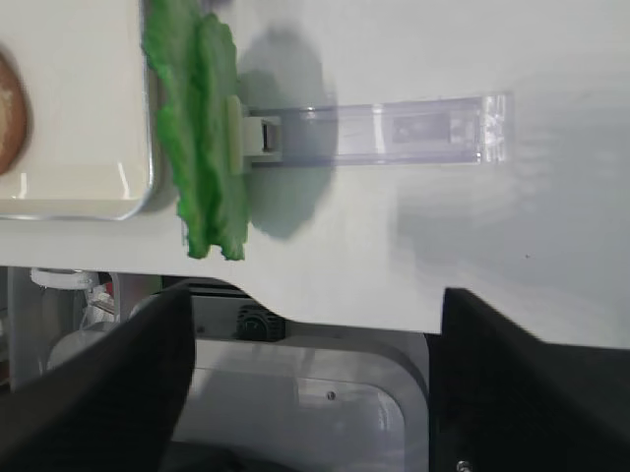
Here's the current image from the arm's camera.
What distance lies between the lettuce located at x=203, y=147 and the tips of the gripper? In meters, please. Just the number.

0.097

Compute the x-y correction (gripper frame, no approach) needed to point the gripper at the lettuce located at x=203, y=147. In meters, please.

left by 0.044, up by 0.026

